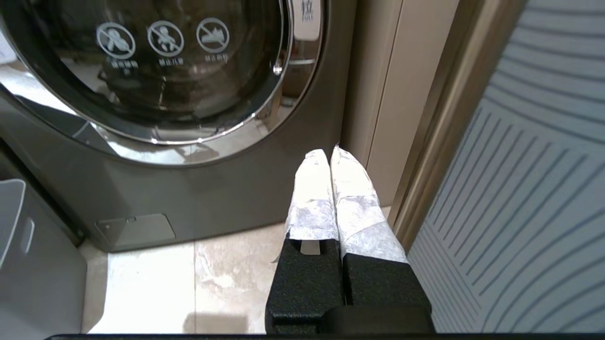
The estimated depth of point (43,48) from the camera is 46.8 cm.
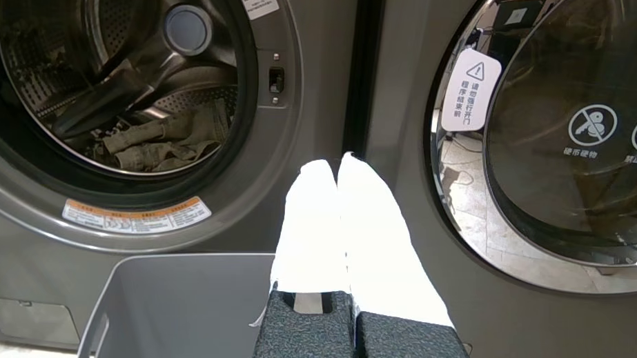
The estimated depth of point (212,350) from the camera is 80.2 cm.
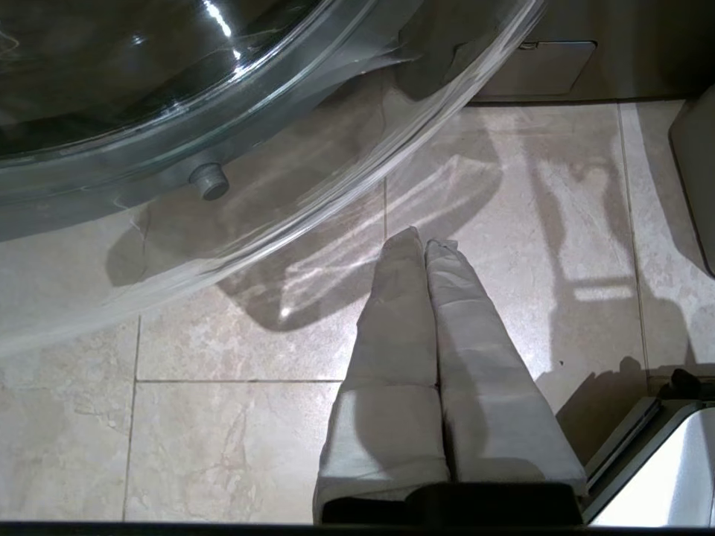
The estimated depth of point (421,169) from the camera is 67.7 cm.
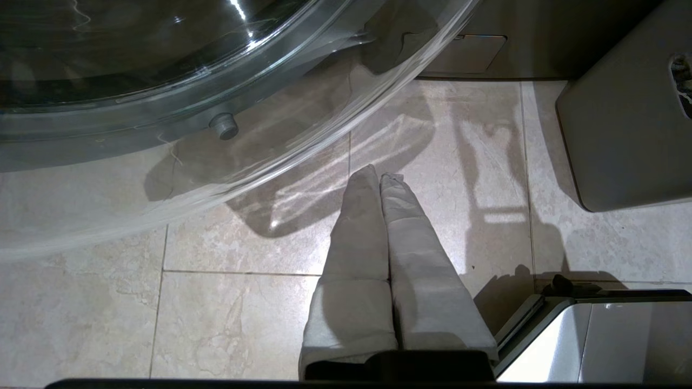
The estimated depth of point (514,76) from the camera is 66.5 cm.
